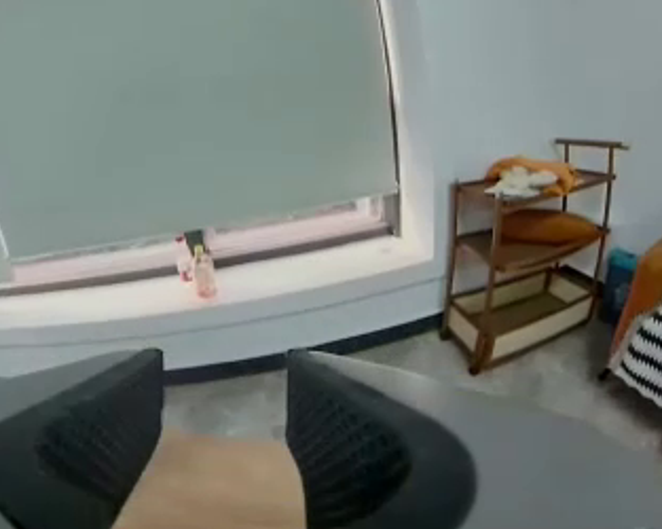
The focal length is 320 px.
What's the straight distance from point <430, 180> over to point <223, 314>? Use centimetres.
98.8
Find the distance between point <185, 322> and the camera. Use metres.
1.173
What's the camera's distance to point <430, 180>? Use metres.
1.343
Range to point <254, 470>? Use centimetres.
56.9
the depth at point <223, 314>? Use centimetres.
121.3
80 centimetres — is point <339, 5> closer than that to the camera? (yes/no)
No.
